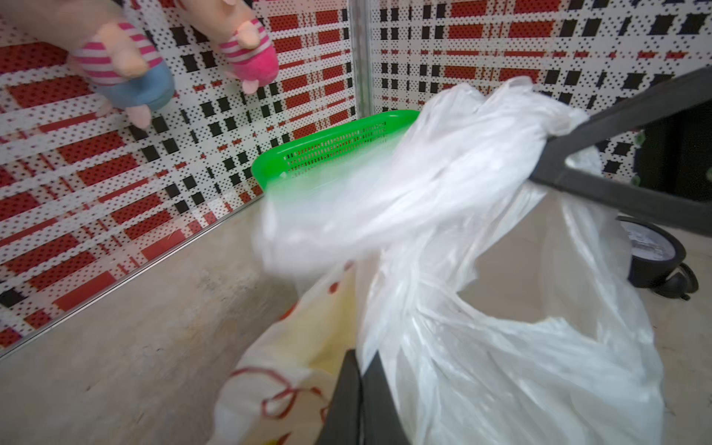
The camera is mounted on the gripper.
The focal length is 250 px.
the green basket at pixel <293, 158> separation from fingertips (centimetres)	44.3
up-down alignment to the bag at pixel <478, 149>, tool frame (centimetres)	up by 6.6
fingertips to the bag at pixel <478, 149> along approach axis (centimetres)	4.0
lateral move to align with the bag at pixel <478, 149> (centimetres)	right by 4.8
